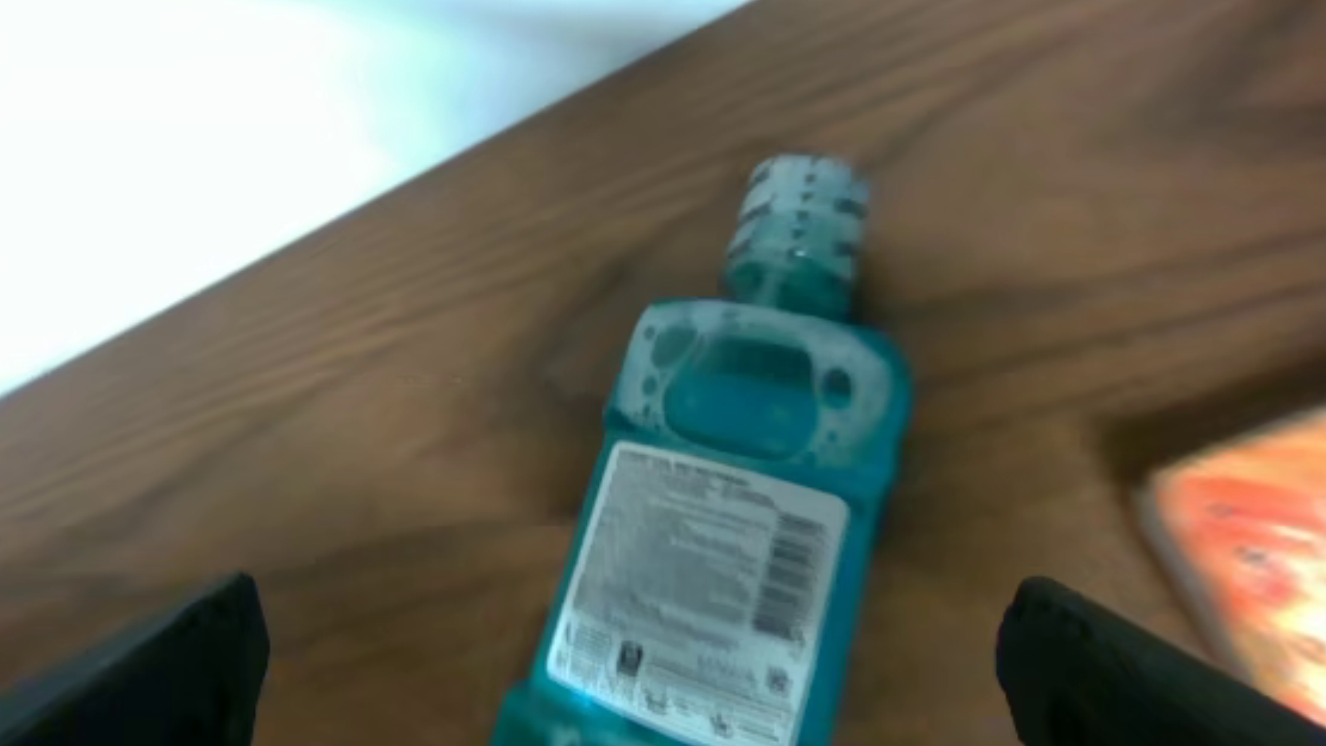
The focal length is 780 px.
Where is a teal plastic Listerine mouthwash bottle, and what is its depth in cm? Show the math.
Pixel: (686, 675)
Endpoints: (603, 453), (878, 516)
Span in pixels = sqrt((878 - 603)^2 + (516 - 453)^2) = 282 px
Real span ≈ 6.5 cm
Depth = focal length * real span / span in pixels = 780 * 6.5 / 282 = 18.0 cm
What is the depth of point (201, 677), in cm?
8.4
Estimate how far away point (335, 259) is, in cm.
29.9
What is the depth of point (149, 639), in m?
0.08
